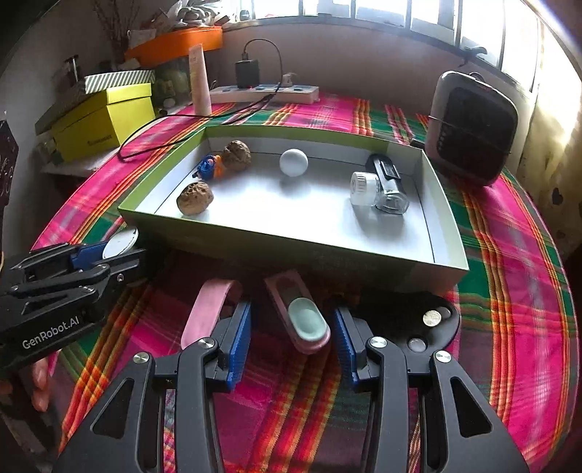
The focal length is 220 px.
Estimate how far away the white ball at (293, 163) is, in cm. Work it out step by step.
Physical span ≈ 2.6 cm
Edges: (279, 163), (308, 163)
Apparent span = 308 - 279 = 29 px
Distance = focal length · physical span / apparent span = 220 · 2.6 / 29 = 19.7 cm
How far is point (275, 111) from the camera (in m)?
0.335
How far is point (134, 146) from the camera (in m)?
0.296
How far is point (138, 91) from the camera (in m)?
0.313
